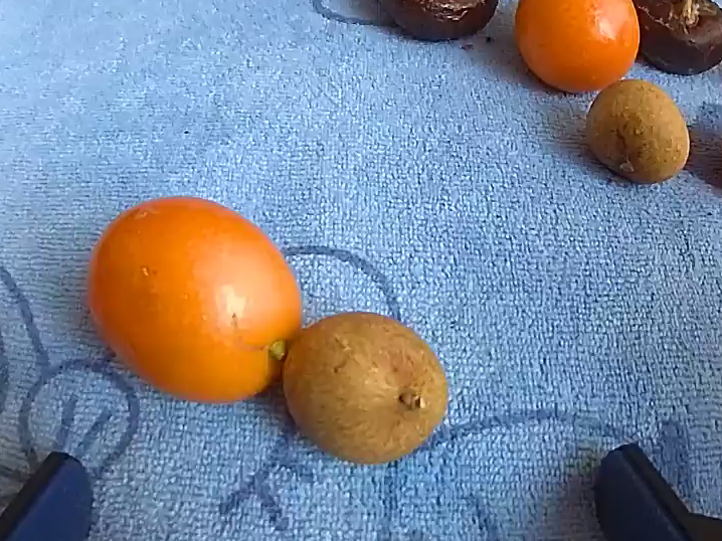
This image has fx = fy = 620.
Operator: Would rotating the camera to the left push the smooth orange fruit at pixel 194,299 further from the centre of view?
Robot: no
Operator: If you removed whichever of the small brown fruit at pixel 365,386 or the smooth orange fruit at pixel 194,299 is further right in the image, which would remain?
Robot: the smooth orange fruit
